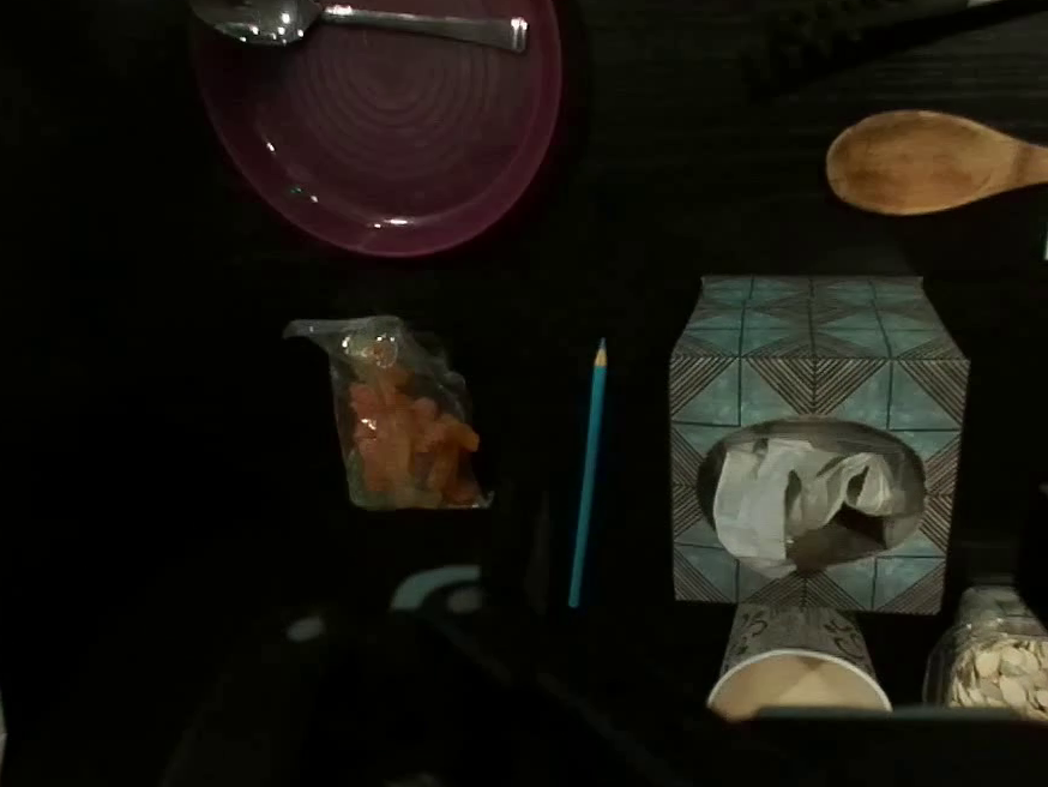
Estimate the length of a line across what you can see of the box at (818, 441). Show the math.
Physical size ~ 10.9 cm
Edges: (671, 436), (958, 447)
Apparent size = sqrt((958 - 671)**2 + (447 - 436)**2) = 287 px
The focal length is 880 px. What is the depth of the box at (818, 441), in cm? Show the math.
Distance from the camera = focal length * physical size / apparent size = 880 * 10.9 / 287 = 33.4 cm
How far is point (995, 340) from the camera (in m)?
0.44
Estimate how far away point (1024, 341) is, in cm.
43.9
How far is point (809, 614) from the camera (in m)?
0.44
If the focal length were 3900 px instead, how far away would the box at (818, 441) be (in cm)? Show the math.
Distance from the camera = focal length * physical size / apparent size = 3900 * 10.9 / 287 = 148.1 cm
